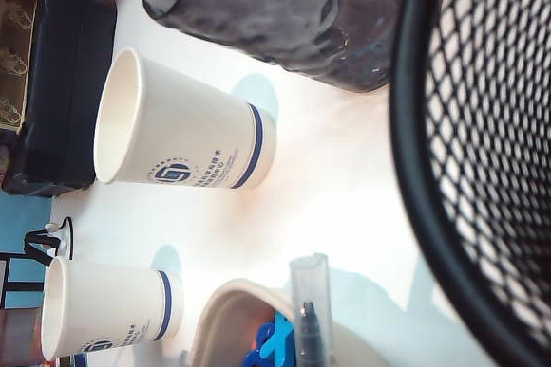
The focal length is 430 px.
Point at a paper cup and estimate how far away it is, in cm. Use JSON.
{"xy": [167, 129], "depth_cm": 21.3}
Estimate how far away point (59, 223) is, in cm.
78.7
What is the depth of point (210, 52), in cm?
35.4
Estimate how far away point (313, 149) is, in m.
0.233
